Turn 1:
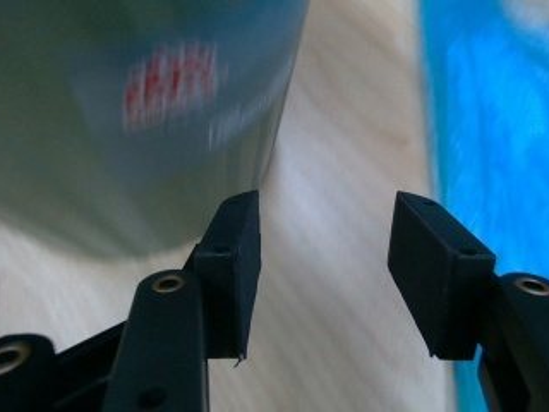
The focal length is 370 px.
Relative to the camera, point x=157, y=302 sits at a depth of 6.5 centimeters.
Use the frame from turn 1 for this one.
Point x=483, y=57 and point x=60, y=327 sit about 31.5 centimeters from each other.
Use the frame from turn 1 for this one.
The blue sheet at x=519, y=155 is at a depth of 22.9 centimeters.
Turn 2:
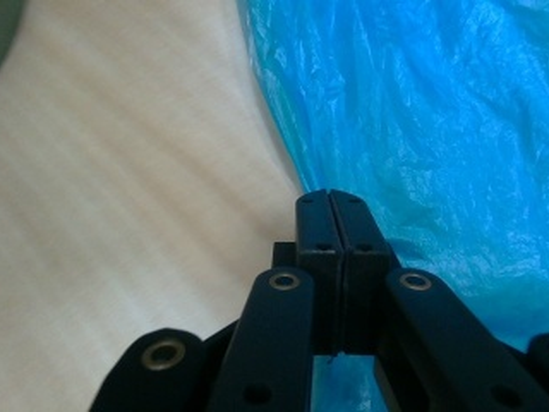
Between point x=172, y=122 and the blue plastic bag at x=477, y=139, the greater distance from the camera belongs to point x=172, y=122.
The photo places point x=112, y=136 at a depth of 12.5 centimeters.
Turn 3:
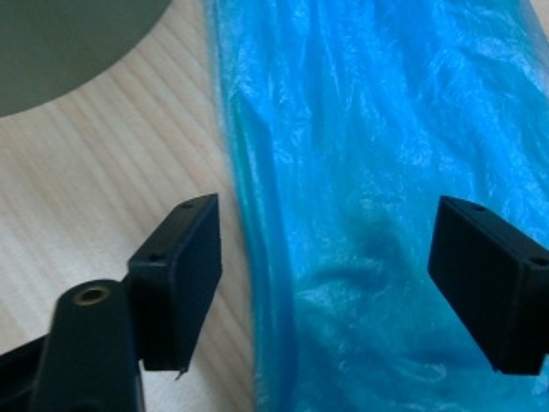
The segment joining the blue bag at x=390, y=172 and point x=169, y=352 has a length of 8.8 centimeters.
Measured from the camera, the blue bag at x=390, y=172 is 12.3 centimeters away.
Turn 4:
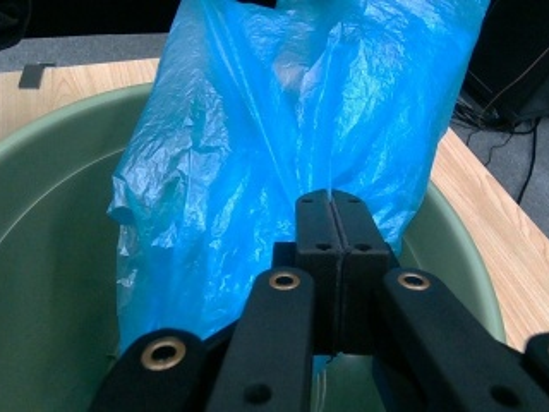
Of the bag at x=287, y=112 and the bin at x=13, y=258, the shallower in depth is the bag.
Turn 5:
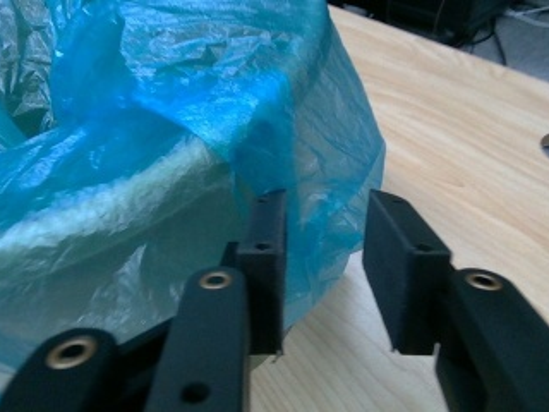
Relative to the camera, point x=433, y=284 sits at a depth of 7.4 centimeters.
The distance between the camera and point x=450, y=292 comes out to 6.8 centimeters.
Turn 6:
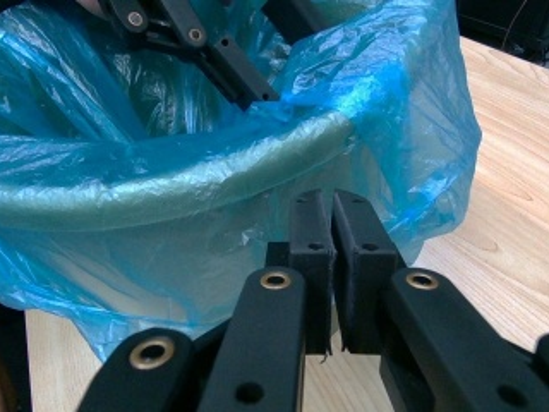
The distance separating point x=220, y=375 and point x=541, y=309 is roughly 27.8 centimeters.
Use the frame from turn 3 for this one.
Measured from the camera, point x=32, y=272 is 11.4 centimeters away.
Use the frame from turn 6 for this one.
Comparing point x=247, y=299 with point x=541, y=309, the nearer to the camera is point x=247, y=299.
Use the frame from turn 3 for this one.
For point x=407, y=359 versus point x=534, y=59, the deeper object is point x=534, y=59.
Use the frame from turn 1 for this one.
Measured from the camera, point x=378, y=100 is 24.4 centimeters away.
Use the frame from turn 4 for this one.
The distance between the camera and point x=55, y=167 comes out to 17.6 centimeters.
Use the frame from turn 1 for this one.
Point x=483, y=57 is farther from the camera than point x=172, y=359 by 21.3 centimeters.
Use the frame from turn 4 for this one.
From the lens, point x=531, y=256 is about 40.9 centimeters away.
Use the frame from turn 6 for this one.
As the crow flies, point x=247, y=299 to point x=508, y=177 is 34.2 centimeters.
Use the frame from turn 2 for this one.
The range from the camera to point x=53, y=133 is 12.7 centimeters.
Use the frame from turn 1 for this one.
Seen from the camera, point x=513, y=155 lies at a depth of 22.9 centimeters.
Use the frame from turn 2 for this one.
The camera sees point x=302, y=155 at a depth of 11.5 centimeters.
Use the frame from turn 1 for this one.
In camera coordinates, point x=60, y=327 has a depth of 17.6 centimeters.
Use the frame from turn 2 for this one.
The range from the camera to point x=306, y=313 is 6.2 centimeters.
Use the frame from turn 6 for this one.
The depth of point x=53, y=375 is 28.4 centimeters.
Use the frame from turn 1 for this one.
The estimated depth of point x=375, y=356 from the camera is 17.5 centimeters.
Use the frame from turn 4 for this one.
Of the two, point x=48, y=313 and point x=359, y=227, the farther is point x=48, y=313.
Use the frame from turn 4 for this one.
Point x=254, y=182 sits 11.9 centimeters from the camera.
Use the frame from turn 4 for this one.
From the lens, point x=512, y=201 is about 45.6 centimeters away.
